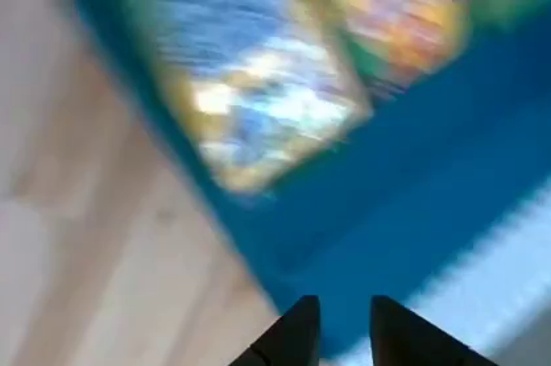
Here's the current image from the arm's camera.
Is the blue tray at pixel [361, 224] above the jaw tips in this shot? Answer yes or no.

yes

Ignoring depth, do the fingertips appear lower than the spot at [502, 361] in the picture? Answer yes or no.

no

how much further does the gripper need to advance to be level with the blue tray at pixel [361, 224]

0.138m

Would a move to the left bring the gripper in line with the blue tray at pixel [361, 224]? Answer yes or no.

no

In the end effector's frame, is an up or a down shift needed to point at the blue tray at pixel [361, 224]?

down

